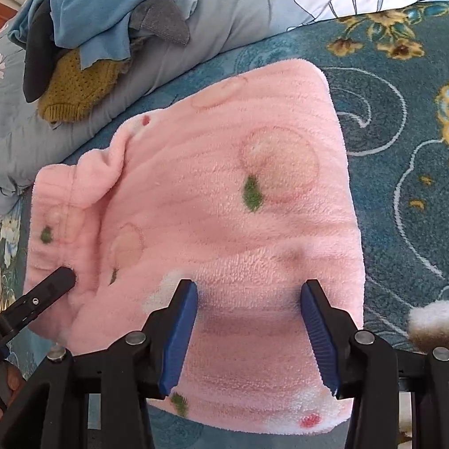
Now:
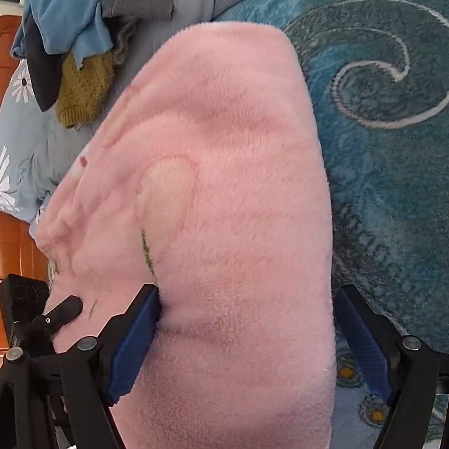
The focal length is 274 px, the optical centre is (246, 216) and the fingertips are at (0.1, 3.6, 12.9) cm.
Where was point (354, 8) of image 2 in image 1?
[337, 73]
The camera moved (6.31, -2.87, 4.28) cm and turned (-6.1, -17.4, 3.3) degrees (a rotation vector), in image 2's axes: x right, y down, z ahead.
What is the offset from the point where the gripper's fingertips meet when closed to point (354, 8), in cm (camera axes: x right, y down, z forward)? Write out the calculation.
Match in image 1: (337, 73)
Lens distortion: too large to triangulate
Depth ≈ 11.0 cm
Right of the camera ≈ 6.0 cm
Down from the camera ≈ -11.5 cm
Offset = (right, down, depth) - fingertips = (6.0, -11.5, 11.0) - (0.1, 3.6, 12.9) = (5.9, -15.1, -1.9) cm
Would the fingertips close on that exact spot? no
